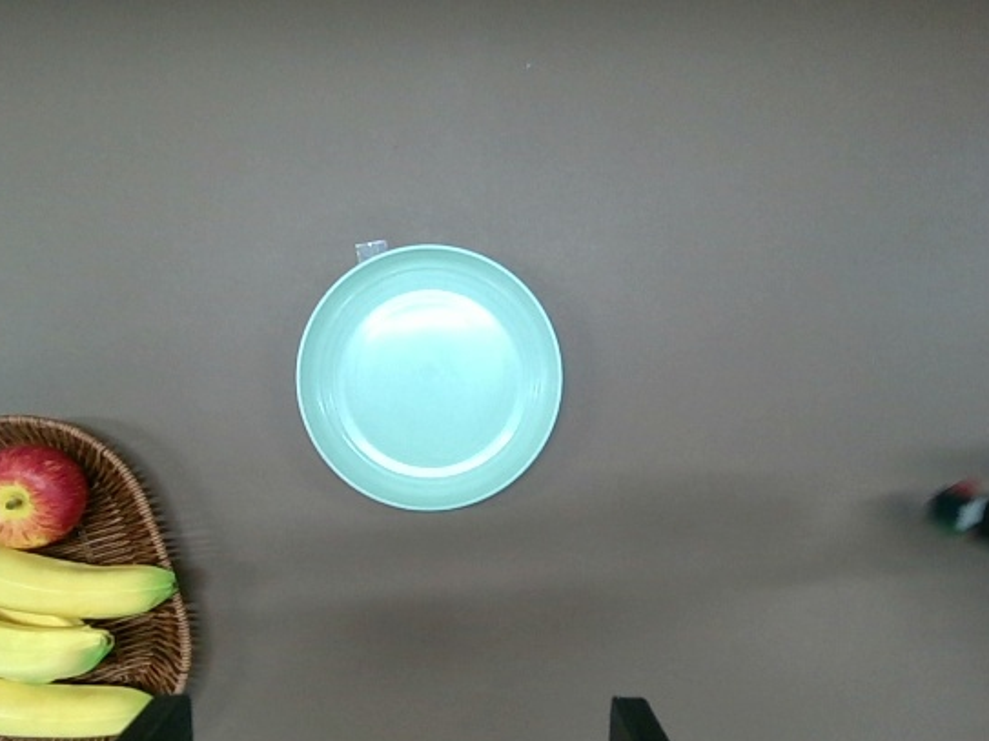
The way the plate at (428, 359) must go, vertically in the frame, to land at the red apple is down.
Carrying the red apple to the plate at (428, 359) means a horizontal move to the right in the frame.
